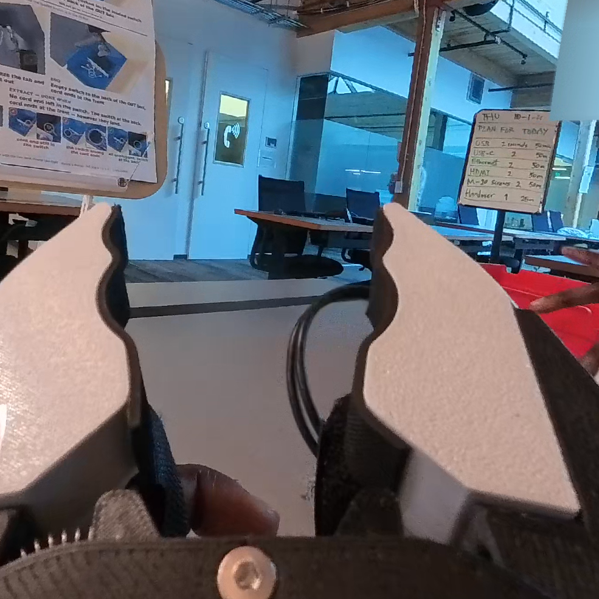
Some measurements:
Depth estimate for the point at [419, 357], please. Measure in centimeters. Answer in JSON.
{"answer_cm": 8.3}
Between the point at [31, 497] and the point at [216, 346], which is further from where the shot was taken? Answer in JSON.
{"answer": "point at [216, 346]"}
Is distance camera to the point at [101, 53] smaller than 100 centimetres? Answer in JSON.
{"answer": true}
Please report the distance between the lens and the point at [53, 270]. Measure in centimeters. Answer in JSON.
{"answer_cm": 9.4}
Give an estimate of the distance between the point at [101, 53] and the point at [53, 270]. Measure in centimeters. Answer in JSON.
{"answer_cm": 59.1}
